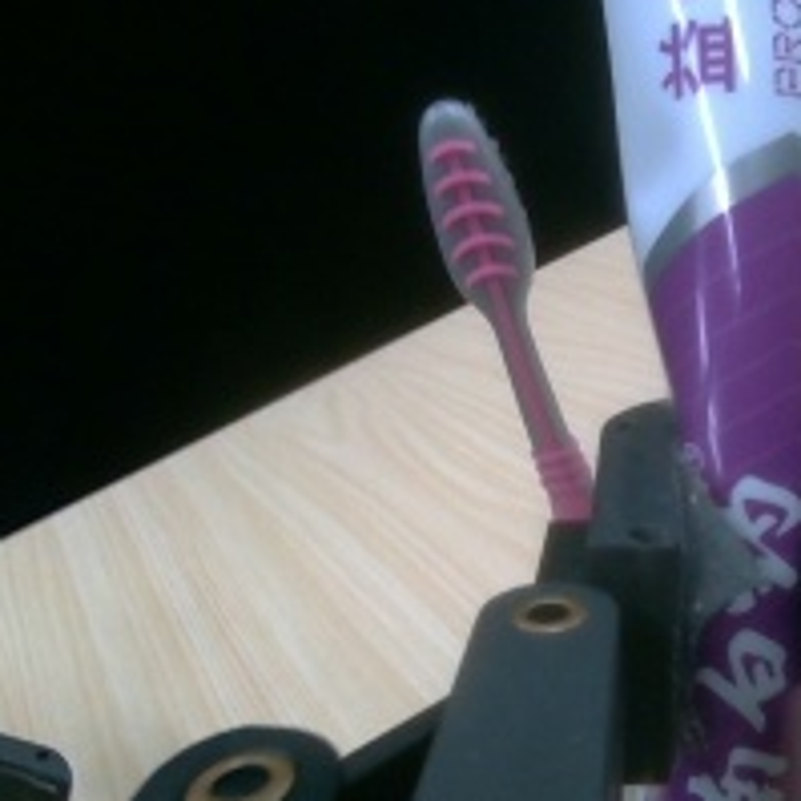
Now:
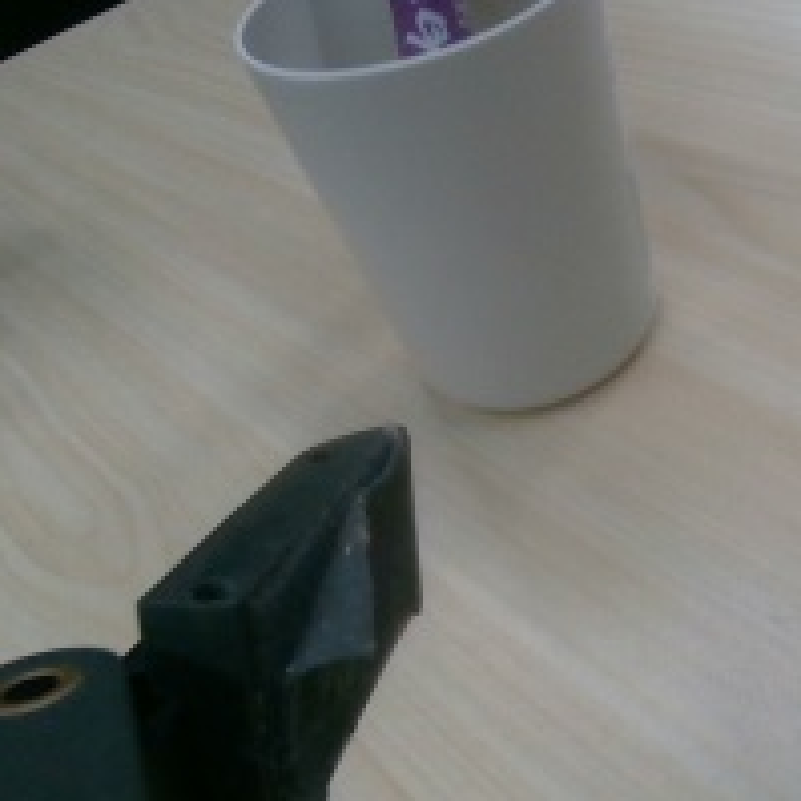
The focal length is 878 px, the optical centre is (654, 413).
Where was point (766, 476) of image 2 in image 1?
out of view
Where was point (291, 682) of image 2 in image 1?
on the gripper
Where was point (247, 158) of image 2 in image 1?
[418, 662]
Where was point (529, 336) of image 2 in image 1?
out of view
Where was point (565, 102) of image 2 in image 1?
out of view
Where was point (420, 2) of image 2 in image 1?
out of view
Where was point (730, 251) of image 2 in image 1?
out of view
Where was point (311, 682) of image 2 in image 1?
on the gripper
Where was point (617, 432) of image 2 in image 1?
out of view
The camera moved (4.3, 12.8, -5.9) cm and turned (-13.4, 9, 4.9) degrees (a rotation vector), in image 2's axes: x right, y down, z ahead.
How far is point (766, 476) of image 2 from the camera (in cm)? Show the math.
In image 1: out of view, so can't triangulate
Depth by eye ≈ 20.4 cm
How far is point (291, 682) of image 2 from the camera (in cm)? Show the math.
In image 1: it moves with the camera, so can't triangulate
Depth by eye ≈ 7.0 cm
